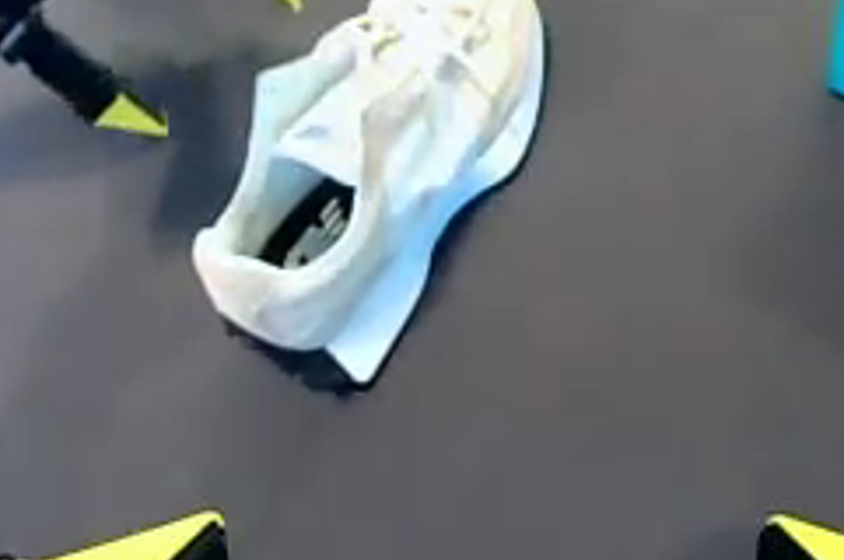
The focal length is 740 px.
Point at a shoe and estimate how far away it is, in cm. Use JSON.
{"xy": [383, 134], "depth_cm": 36.1}
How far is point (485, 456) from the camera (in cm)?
38.4
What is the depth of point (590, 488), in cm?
36.3
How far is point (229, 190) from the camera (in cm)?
51.0
